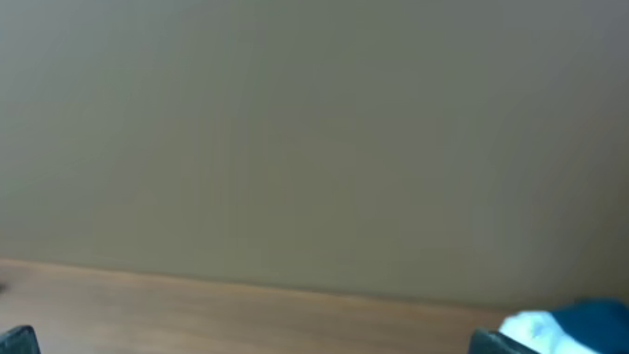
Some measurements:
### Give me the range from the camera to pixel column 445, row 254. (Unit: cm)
61.9 cm

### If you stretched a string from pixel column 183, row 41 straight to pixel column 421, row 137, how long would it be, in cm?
32.7 cm

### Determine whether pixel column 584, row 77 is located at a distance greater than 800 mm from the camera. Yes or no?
no

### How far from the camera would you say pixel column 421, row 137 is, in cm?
56.9 cm

